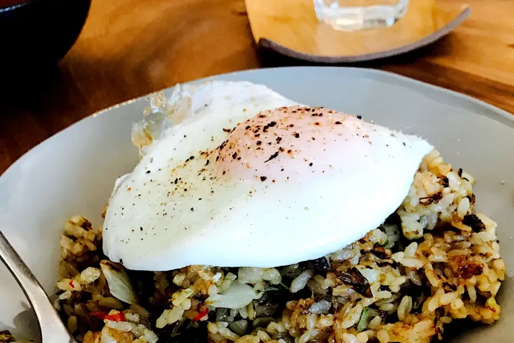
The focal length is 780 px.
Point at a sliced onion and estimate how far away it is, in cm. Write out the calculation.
Position in the image: (233, 297)
Edge pixels: (206, 303), (254, 291)
Size in pixels = √((254 - 206)² + (303 - 291)²) = 49 px
Physical size ≈ 1.6 cm
Distance from the camera = focal length × physical size / size in pixels = 780 × 1.6 / 49 = 25.5 cm
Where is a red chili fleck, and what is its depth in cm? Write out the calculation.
Position in the image: (107, 316)
Edge pixels: (89, 314), (125, 317)
Size in pixels = √((125 - 89)² + (317 - 314)²) = 36 px
Physical size ≈ 1.2 cm
Distance from the camera = focal length × physical size / size in pixels = 780 × 1.2 / 36 = 26.0 cm
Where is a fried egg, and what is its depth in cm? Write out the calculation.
Position in the image: (254, 181)
Edge pixels: (108, 205), (431, 147)
Size in pixels = √((431 - 108)² + (205 - 147)²) = 328 px
Physical size ≈ 10.6 cm
Distance from the camera = focal length × physical size / size in pixels = 780 × 10.6 / 328 = 25.2 cm
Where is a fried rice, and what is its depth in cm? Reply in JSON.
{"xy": [295, 315], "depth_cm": 24.5}
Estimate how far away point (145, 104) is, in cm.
31.5
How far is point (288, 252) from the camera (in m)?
0.237
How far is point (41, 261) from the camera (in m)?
0.275
